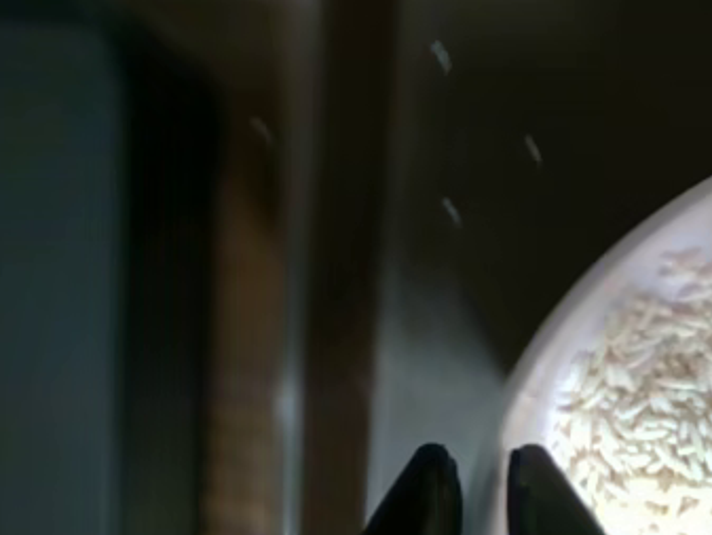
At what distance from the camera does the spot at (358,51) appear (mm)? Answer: approximately 126 millimeters
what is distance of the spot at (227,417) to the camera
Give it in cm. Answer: approximately 14.4 centimeters
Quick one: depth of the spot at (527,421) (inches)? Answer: approximately 4.7 inches
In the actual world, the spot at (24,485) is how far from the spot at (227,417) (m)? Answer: approximately 0.038 meters
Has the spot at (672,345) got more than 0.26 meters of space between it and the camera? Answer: nope
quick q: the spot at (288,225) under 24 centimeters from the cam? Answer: yep
